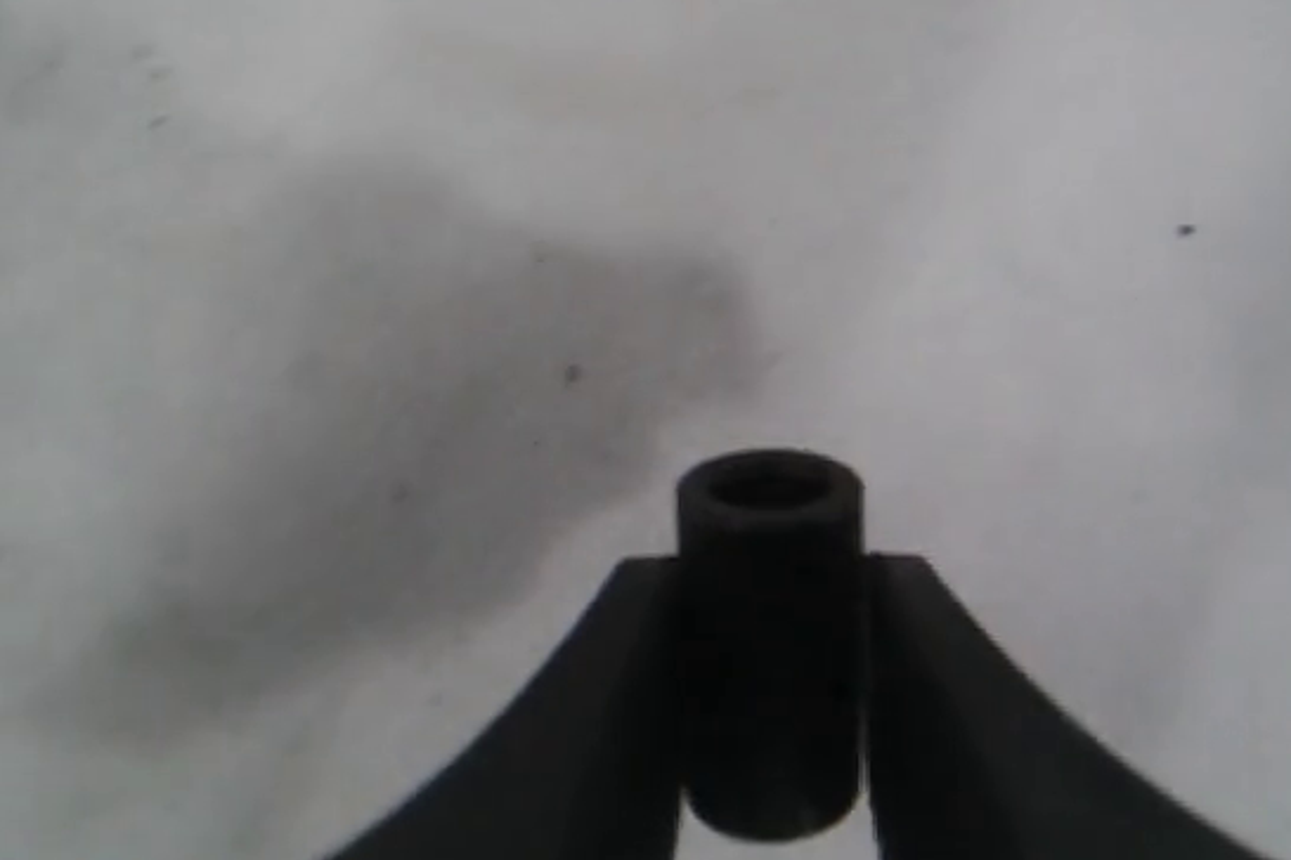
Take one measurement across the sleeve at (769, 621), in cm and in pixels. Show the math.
Physical size ≈ 3.8 cm
Opposite edges: (769, 450), (769, 842)
Size in the image = 842 − 450 = 392 px
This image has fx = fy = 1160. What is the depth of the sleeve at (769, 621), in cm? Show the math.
Distance from the camera = focal length × physical size ÷ size in the image = 1160 × 3.8 ÷ 392 = 11.2 cm
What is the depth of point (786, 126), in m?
0.184
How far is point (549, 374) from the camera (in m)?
0.172
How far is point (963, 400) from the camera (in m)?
0.196
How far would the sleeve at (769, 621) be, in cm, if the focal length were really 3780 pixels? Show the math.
Distance from the camera = focal length × physical size ÷ size in the image = 3780 × 3.8 ÷ 392 = 36.6 cm
